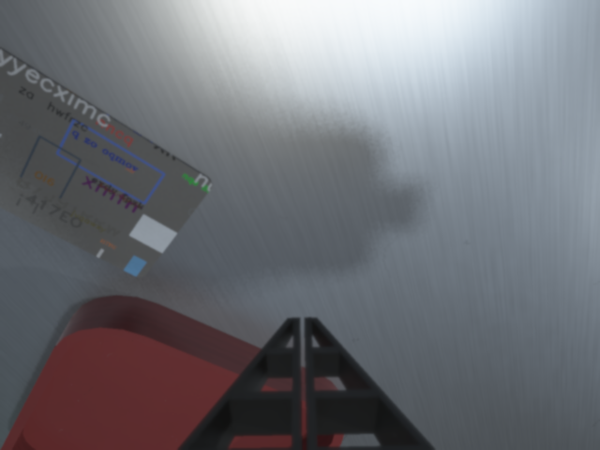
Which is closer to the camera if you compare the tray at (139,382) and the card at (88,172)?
the card
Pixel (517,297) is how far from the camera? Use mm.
approx. 177 millimeters
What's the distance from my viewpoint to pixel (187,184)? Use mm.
approx. 149 millimeters
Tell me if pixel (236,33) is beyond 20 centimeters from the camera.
nope
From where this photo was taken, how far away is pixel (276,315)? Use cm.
approx. 18.5 centimeters
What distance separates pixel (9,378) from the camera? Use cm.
approx. 21.2 centimeters
